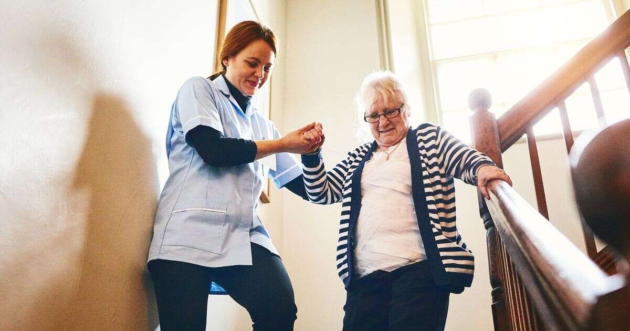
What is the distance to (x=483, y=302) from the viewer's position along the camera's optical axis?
2533 millimetres

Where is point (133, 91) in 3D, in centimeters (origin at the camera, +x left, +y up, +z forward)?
(50, 20, 136)

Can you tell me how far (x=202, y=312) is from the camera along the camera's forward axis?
116 cm

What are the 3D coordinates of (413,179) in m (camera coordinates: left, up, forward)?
(-0.28, -0.04, 1.42)

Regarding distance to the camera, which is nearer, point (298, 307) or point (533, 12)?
point (298, 307)

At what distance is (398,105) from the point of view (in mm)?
1587

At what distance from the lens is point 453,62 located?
11.5ft

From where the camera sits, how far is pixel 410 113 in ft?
5.39

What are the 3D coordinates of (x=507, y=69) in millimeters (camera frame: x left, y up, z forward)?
(-1320, 659, 3393)

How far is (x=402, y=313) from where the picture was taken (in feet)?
3.99

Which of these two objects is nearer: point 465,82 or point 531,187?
point 531,187

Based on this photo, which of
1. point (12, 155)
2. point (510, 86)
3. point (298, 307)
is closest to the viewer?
point (12, 155)

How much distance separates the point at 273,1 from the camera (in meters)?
3.16

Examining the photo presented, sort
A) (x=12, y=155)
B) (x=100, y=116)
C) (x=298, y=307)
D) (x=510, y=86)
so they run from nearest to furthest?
(x=12, y=155), (x=100, y=116), (x=298, y=307), (x=510, y=86)

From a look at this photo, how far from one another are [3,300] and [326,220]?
2.06 meters

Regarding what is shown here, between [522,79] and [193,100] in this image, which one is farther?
[522,79]

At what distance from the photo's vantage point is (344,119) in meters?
3.01

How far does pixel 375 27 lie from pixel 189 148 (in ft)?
7.20

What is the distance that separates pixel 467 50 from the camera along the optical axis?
3510 mm

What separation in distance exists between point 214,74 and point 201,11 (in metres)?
0.51

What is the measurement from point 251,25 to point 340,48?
1.83 metres

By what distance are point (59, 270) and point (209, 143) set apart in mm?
435

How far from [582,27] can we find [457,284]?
2858mm
